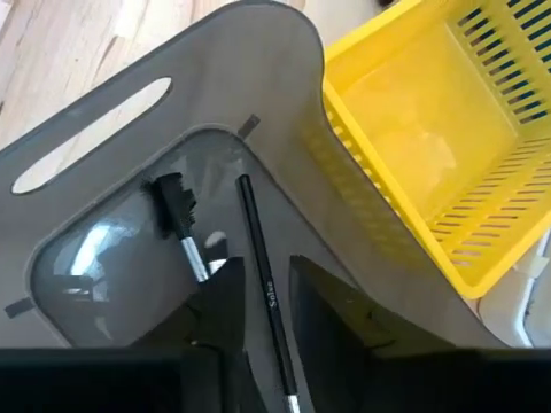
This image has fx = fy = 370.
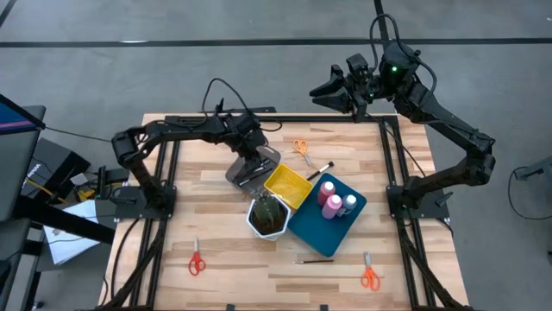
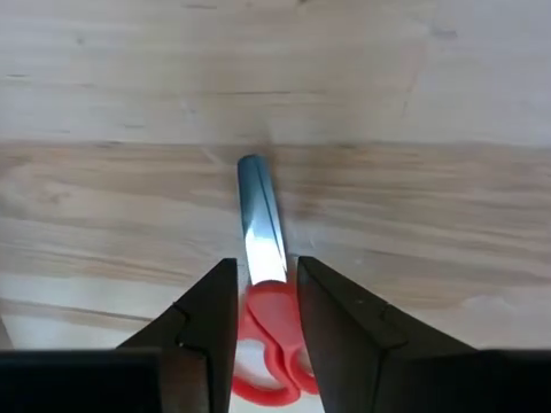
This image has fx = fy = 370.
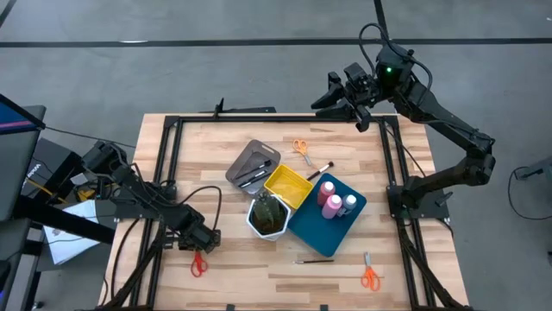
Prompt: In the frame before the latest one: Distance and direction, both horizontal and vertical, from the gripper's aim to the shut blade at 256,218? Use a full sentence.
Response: The horizontal and vertical correction to target the shut blade at 256,218 is 0.2 inches to the left and 0.6 inches up.

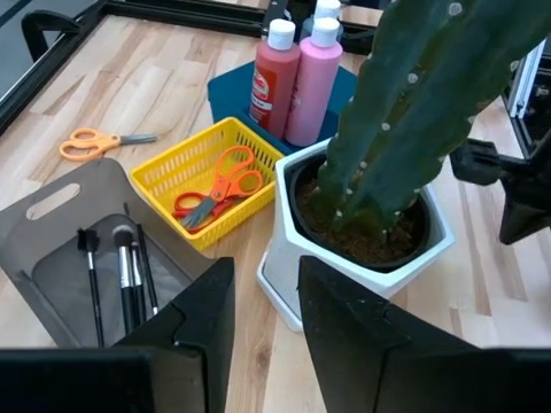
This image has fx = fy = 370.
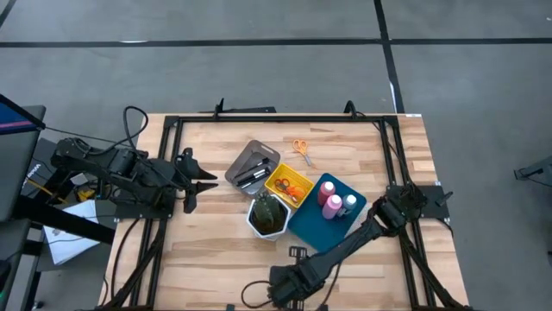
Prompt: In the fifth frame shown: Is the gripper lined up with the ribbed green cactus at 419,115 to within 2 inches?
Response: No.

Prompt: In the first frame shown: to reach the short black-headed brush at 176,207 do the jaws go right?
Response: No.

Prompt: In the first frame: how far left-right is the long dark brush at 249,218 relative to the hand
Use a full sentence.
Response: Relative to the jaws, the side-to-side position of the long dark brush at 249,218 is 0.2 inches to the left.

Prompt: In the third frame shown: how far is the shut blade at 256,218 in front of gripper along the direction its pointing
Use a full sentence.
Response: For the fingertips to be even with the shut blade at 256,218, the arm must advance 0.2 inches.

